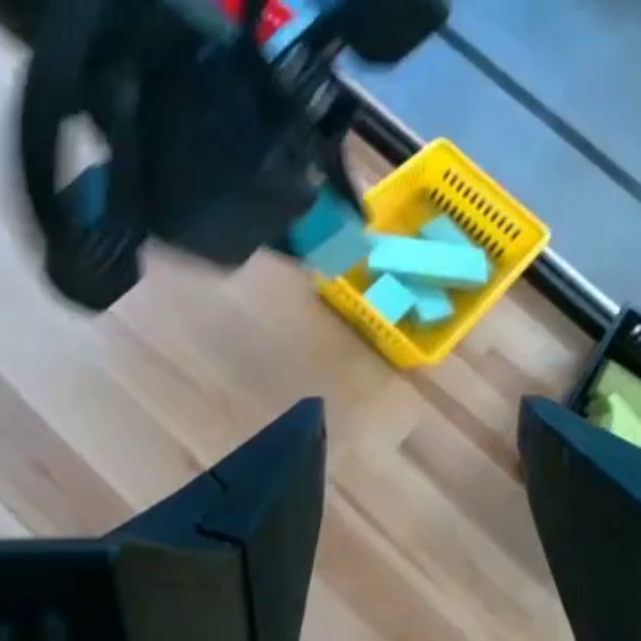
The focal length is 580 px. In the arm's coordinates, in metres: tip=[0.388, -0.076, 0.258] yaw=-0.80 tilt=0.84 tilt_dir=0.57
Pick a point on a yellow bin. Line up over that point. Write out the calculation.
Yellow bin: pixel (440, 184)
Where the gripper would land: (294, 550)
Gap right in the picture ≈ 0.094 m
Gap up in the picture ≈ 0.269 m
Picture right, in the arm's axes = (cos(yaw), sin(yaw)) = (cos(-0.80), sin(-0.80)) = (0.697, -0.717)
Picture up, in the arm's axes = (-sin(yaw), cos(yaw)) = (0.717, 0.697)
Move = gap right · picture right + gap up · picture up = 0.094 · (0.697, -0.717) + 0.269 · (0.717, 0.697) = (0.258, 0.120) m
Target = tip + move = (0.388, -0.076) + (0.258, 0.120) = (0.646, 0.044) m
Distance to move = √(0.258² + 0.120²) = 0.285 m
Lined up to begin with (within 0.02 m)? 0.285 ≥ 0.02, so no
